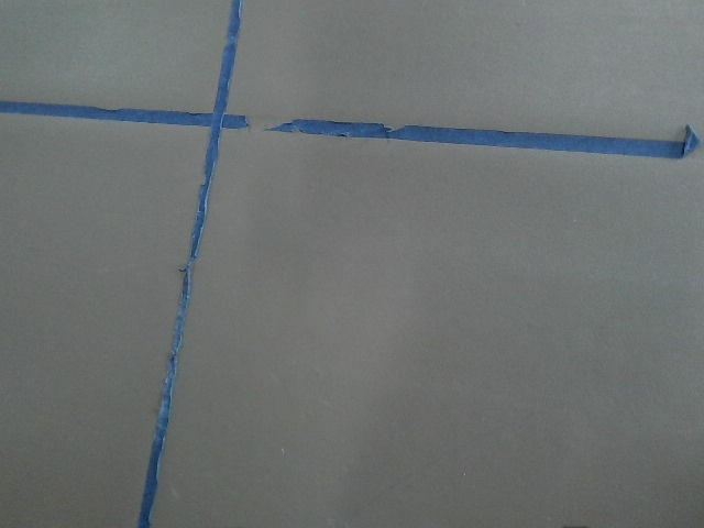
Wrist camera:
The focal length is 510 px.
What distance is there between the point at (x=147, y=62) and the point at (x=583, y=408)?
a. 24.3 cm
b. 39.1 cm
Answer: b
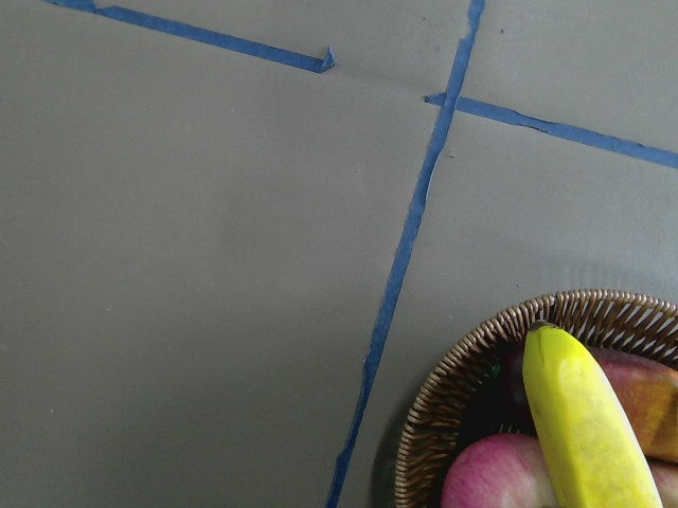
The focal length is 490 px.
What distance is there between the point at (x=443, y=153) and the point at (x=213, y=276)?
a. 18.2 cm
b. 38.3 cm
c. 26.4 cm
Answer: a
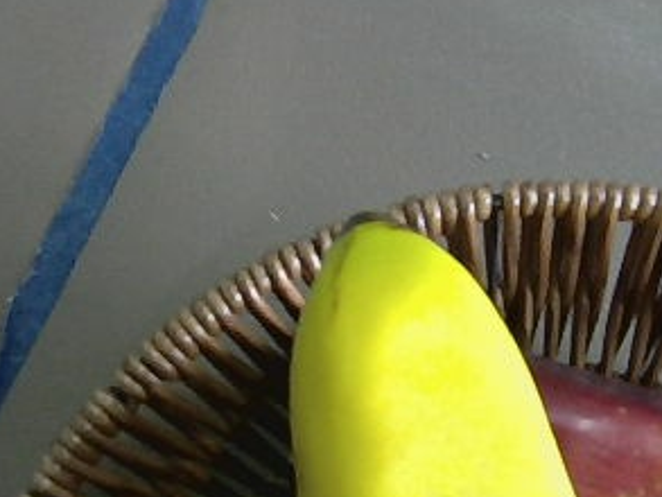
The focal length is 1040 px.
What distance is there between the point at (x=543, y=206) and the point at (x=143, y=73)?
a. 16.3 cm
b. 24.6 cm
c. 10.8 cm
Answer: c
